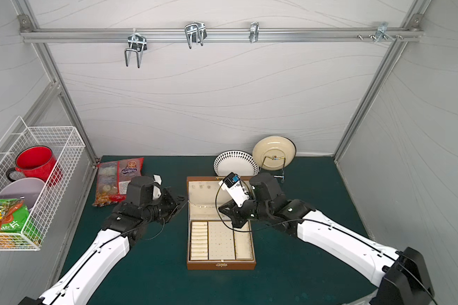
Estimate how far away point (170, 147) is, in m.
1.227
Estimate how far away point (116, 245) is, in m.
0.526
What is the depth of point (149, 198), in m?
0.631
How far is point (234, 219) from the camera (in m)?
0.702
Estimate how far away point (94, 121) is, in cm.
110.0
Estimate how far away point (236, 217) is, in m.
0.703
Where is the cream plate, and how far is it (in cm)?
(272, 153), 105.5 cm
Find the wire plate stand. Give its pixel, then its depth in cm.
(283, 177), 112.9 cm
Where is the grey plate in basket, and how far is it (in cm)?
(32, 188), 64.6 cm
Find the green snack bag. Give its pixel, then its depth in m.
(6, 222), 0.546 m
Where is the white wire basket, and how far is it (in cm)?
(12, 203), 55.8 cm
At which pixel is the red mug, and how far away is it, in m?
(35, 161), 0.663 m
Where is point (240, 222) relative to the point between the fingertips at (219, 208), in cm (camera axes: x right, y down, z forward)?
5.5, 2.8, -8.8
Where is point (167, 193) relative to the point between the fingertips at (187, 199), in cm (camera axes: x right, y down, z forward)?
-4.8, -2.2, -9.4
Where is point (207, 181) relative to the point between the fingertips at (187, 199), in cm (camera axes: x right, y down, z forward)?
6.5, -5.4, 8.7
